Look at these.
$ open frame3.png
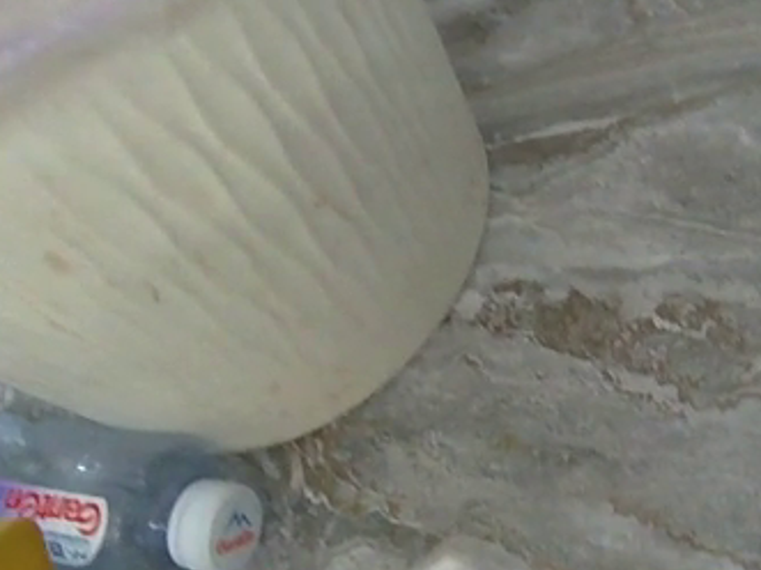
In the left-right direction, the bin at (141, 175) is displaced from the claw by 9 cm left.
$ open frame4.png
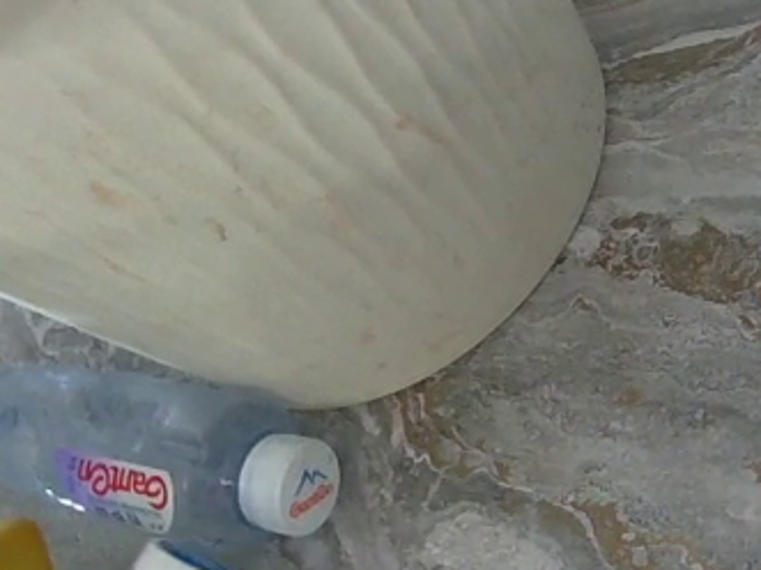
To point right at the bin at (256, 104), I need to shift 6 cm left and 1 cm up.
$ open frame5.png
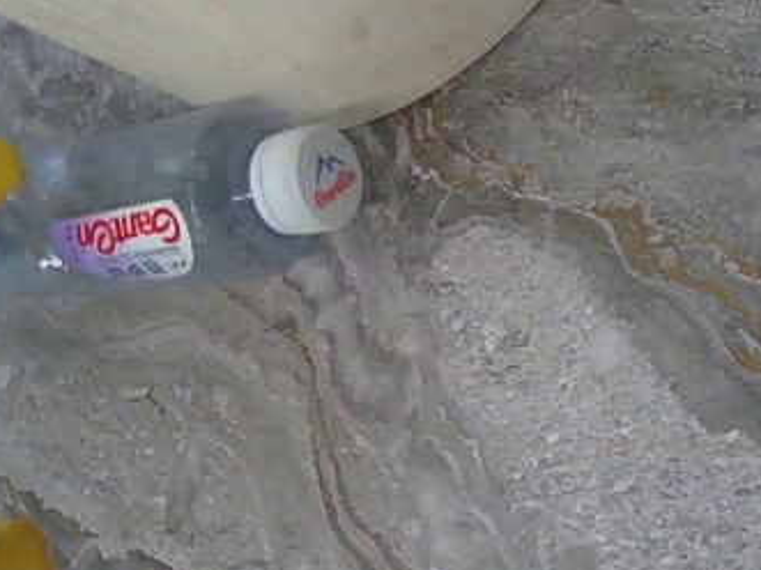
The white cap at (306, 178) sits 18 cm from the gripper's fingertips.
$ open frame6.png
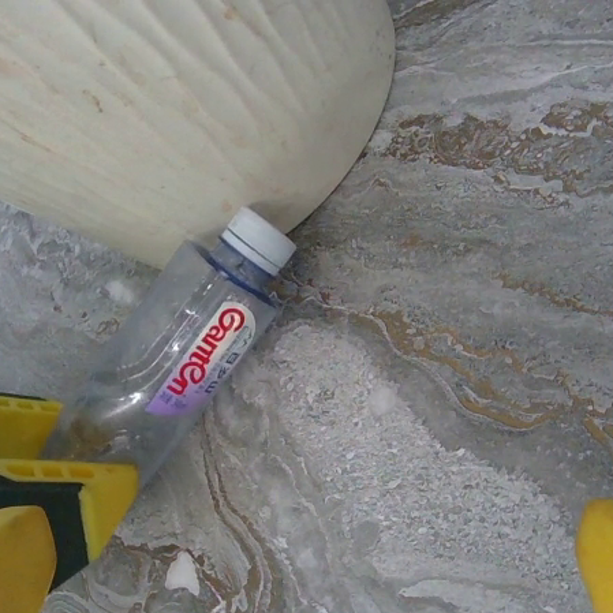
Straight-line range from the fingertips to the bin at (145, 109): 16 cm.
